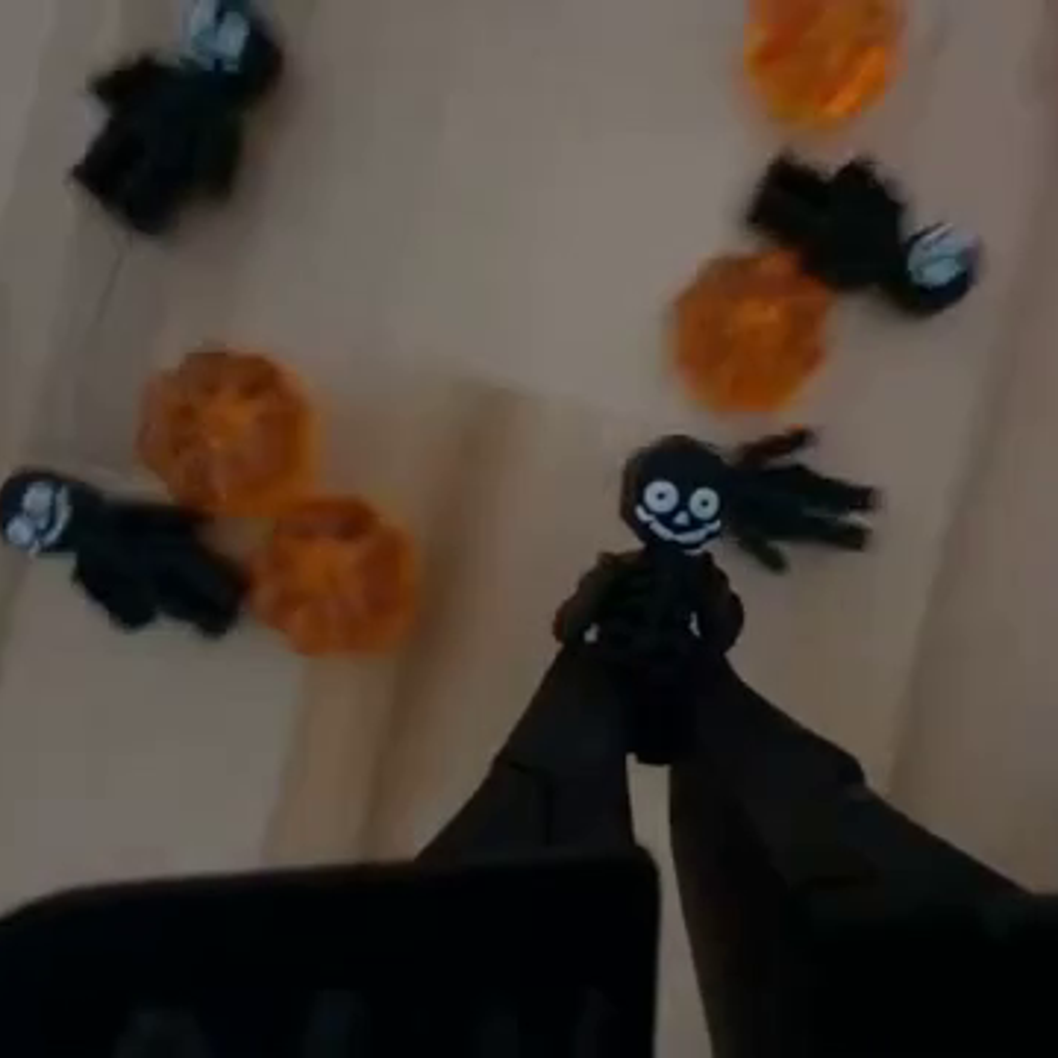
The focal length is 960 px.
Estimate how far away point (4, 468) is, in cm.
13.7
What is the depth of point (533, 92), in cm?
14.3
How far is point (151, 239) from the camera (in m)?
0.138
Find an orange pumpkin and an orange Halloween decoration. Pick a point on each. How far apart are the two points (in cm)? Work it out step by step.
Orange pumpkin: pixel (339, 562), depth ≈ 13.6 cm
Orange Halloween decoration: pixel (227, 436), depth ≈ 13.5 cm
Difference across the image ≈ 2.4 cm
Depth difference = 13.6 - 13.5 = 0.1 cm
Straight-line distance = sqrt(difference across the image^2 + depth difference^2) = sqrt(2.4^2 + 0.1^2) = 2.4 cm
